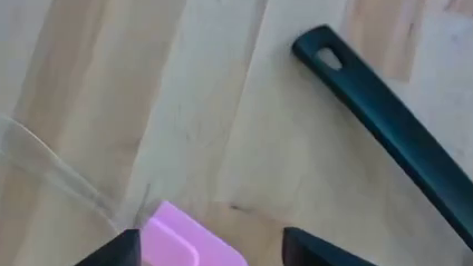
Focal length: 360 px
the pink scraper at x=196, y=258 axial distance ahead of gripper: 6.3 centimetres.
